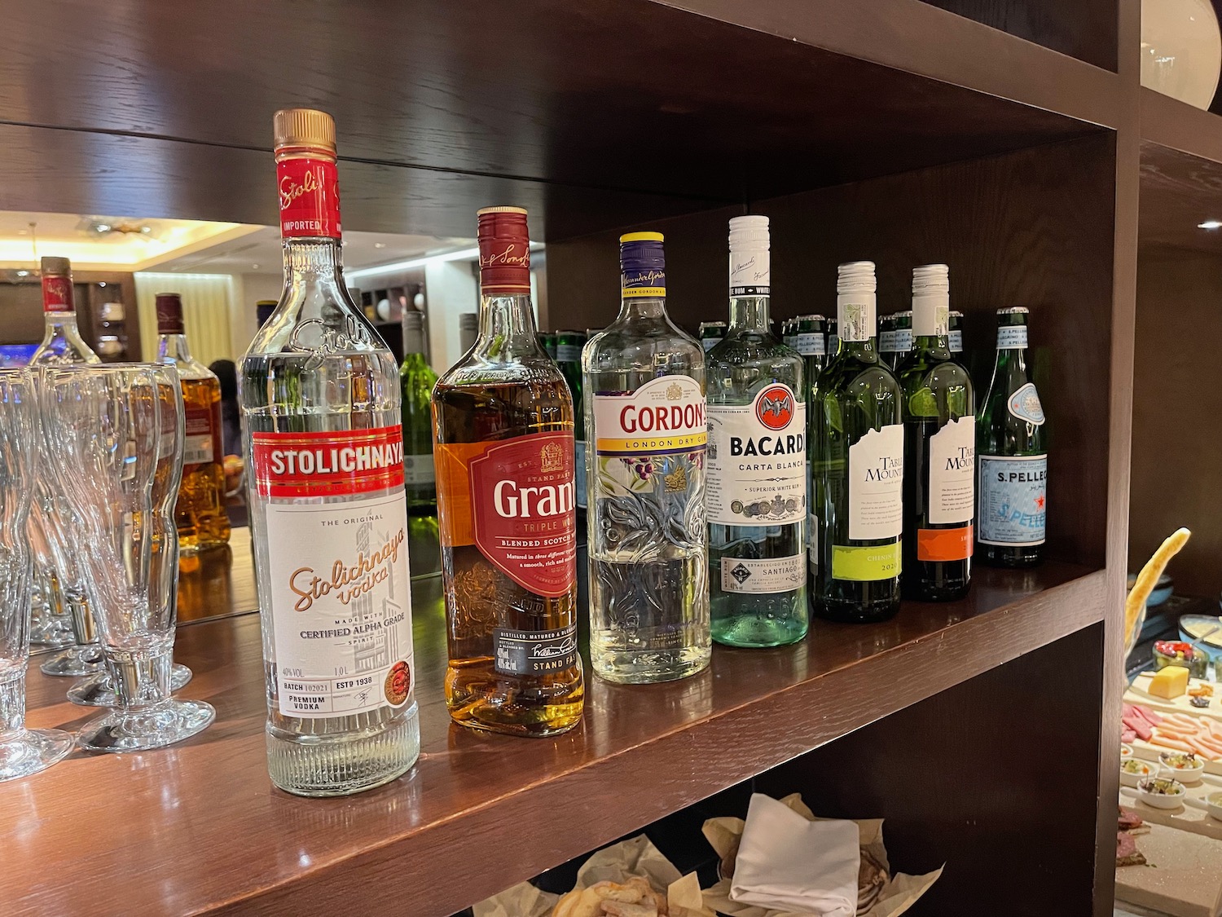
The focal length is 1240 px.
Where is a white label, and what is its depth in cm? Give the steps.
Location: (340, 604)
Endpoints: (337, 504), (342, 714)
Span in pixels = sqrt((342 - 337)^2 + (714 - 504)^2) = 210 px
True span ≈ 11.0 cm
Distance from the camera = focal length * true span / span in pixels = 1240 * 11.0 / 210 = 65.0 cm
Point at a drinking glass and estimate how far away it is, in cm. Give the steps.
Location: (126, 535)
Endpoints: (107, 367), (148, 745)
Span in pixels = sqrt((148 - 107)^2 + (745 - 367)^2) = 380 px
True span ≈ 22.1 cm
Distance from the camera = focal length * true span / span in pixels = 1240 * 22.1 / 380 = 72.1 cm
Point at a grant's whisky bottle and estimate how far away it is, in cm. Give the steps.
Location: (510, 508)
Endpoints: (498, 207), (517, 731)
Span in pixels = sqrt((517 - 498)^2 + (731 - 207)^2) = 524 px
True span ≈ 30.7 cm
Distance from the camera = focal length * true span / span in pixels = 1240 * 30.7 / 524 = 72.6 cm
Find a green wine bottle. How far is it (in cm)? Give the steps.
Location: (855, 465)
Endpoints: (855, 262), (860, 621)
Span in pixels = sqrt((860 - 855)^2 + (621 - 262)^2) = 359 px
True span ≈ 26.7 cm
Distance from the camera = focal length * true span / span in pixels = 1240 * 26.7 / 359 = 92.2 cm
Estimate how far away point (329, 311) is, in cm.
66.7
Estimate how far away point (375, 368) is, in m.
0.67
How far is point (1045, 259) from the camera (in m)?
1.02
